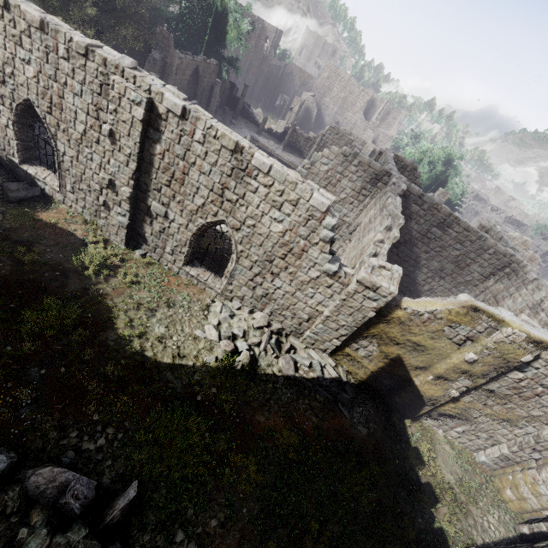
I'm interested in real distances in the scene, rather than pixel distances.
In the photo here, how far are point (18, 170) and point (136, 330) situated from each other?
380 inches

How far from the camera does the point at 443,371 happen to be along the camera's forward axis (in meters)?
10.3

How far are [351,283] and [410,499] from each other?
7.79 metres

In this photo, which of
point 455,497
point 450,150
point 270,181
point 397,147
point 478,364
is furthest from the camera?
point 397,147

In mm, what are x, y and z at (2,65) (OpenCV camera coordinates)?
(-9497, -7306, 9602)

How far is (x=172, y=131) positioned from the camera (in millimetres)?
8984

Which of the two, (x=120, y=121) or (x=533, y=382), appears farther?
(x=533, y=382)

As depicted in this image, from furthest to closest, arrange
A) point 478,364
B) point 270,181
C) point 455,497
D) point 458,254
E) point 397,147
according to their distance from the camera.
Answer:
point 397,147 > point 458,254 > point 455,497 > point 478,364 > point 270,181

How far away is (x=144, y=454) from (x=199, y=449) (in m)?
1.37

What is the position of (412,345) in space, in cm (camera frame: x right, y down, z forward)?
(523, 270, 1036)

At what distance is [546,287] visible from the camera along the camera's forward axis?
1448 cm

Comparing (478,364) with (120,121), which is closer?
(120,121)

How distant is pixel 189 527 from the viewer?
6.46 m

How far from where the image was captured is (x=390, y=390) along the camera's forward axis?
1216 cm

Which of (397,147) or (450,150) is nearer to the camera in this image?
(450,150)

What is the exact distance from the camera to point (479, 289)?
59.7ft

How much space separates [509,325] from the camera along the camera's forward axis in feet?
28.6

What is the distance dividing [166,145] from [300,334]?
8.91m

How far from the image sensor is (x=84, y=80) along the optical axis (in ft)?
29.3

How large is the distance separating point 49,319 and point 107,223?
4.78 meters

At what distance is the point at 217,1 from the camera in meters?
27.2

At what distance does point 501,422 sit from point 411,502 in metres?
5.19

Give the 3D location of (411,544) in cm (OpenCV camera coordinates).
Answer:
(422, 830, 842)
